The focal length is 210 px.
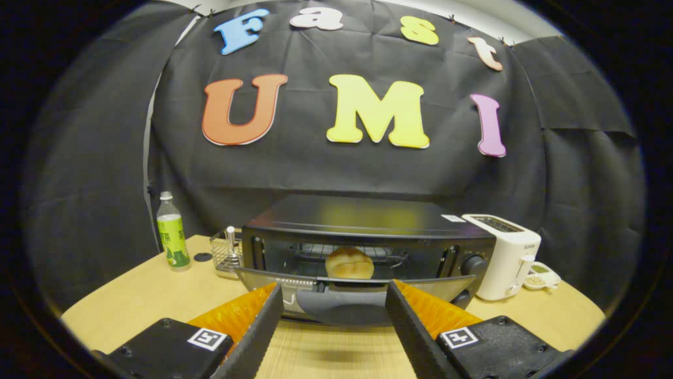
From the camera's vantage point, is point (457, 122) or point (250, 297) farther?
point (457, 122)

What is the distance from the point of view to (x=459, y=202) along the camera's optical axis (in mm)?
652

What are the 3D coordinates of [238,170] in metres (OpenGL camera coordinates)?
(-0.305, 0.075, -0.625)

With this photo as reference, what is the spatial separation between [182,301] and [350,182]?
0.56 m

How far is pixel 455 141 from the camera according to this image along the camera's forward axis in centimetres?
65.3

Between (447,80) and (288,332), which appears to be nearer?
(288,332)

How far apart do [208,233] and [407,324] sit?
2.429 feet

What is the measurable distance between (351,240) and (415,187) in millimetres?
481

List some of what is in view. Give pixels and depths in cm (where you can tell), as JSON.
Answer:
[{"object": "tabletop", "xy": [330, 357], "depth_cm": 19.4}, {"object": "toaster oven", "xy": [362, 239], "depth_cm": 21.9}, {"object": "bread roll", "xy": [350, 263]}, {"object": "oven door", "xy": [356, 289]}]

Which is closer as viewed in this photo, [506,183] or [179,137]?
[179,137]

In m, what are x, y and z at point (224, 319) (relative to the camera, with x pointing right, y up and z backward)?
(-0.058, -0.075, -0.080)

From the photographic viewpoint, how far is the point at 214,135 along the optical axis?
0.62 m

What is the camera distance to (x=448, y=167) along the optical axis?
644 mm

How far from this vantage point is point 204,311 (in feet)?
0.84

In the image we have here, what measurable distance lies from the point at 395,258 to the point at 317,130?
1.564 ft

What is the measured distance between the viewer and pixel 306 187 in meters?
0.63

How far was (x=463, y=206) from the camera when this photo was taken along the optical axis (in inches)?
25.71

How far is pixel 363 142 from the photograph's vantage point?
65.1 cm
